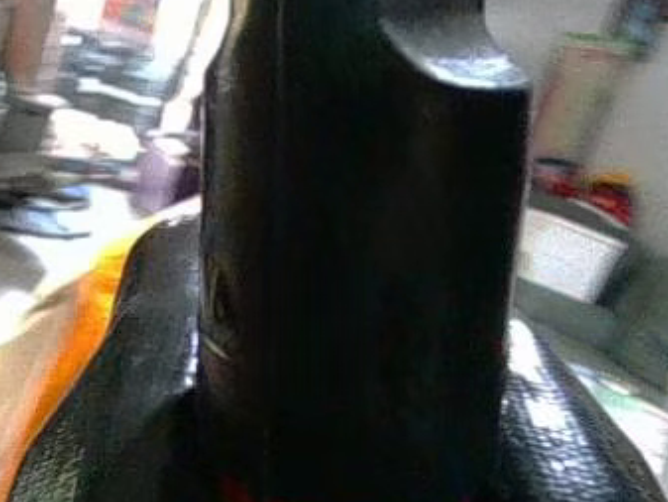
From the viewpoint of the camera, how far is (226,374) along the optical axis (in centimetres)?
5.7

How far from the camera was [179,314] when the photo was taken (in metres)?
0.070

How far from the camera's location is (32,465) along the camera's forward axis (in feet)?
0.190

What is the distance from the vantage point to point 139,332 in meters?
0.067

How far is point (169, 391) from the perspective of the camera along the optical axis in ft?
0.201

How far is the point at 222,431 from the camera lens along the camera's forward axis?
0.058 m

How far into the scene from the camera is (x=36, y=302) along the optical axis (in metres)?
0.732

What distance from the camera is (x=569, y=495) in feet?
0.190

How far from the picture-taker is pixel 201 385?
0.061m
